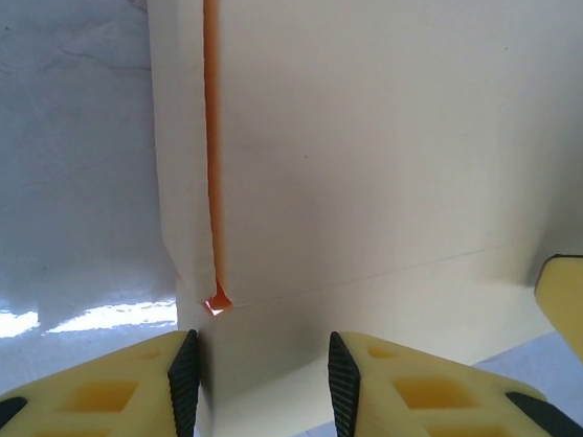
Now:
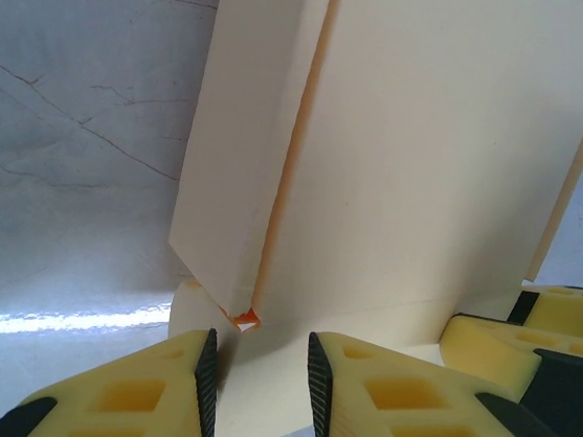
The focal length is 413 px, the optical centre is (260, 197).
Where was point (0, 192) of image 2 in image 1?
[61, 74]
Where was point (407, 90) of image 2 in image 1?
out of view
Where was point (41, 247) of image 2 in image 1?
[105, 133]
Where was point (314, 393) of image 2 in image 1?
on the gripper
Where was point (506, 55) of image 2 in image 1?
out of view
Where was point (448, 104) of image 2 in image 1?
out of view
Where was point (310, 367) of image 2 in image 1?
on the gripper
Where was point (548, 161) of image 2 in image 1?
out of view
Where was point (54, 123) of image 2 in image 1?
[106, 2]
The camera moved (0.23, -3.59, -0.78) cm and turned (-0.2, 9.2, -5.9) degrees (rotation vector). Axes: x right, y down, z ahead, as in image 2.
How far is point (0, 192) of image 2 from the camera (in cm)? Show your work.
Match in image 1: (61, 74)
Lens distortion: small
Corrected for the turn = (61, 74) rotated by (0.2, -9.2, 5.9) degrees = (-13, 35)
Parallax in y = 35 − 192 = -157 px
Pixels from centre = 35 − 197 = -162 px
Depth = (focal length × move down − pixels from centre × move ahead) / parallax = (413 × (-3.59) − (-162) × (-0.78)) / (-157) = (-1482.67 − 126.36) / (-157) = -1609.03 / (-157) = 10.2 cm
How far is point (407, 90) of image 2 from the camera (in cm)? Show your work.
Match in image 1: out of view, so can't triangulate
Depth ≈ 10.4 cm
